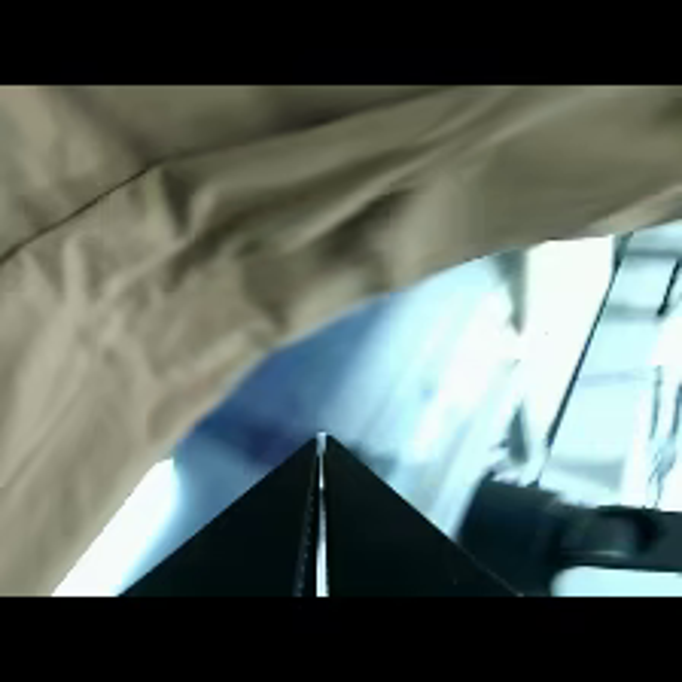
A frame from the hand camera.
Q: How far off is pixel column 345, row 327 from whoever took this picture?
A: 46.5 cm.
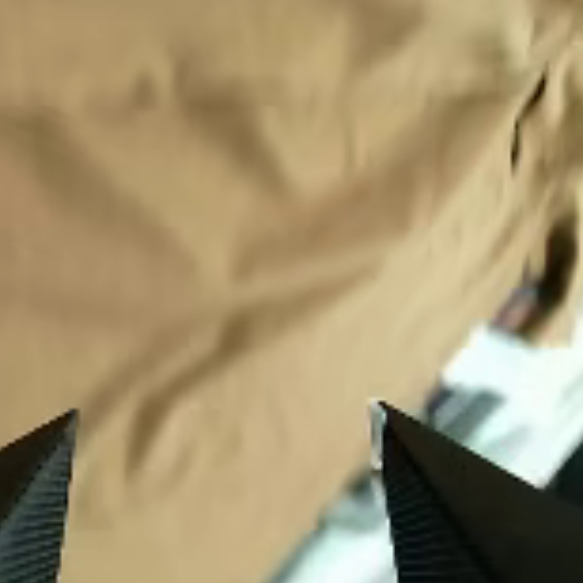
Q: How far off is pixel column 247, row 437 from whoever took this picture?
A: 40.1 cm.
